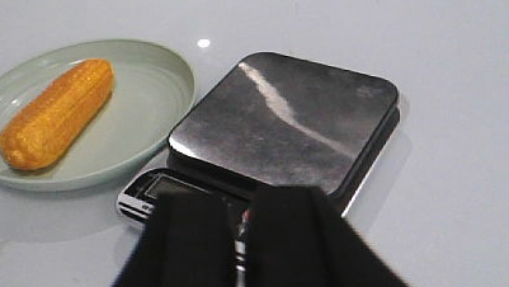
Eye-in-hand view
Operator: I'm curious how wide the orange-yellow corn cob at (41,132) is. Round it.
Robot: 4 cm.
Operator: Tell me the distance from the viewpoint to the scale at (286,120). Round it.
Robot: 46 cm.
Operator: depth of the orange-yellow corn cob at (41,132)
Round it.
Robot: 47 cm.
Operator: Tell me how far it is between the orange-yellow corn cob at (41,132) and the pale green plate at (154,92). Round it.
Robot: 12 cm.
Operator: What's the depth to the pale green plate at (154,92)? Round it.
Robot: 56 cm.
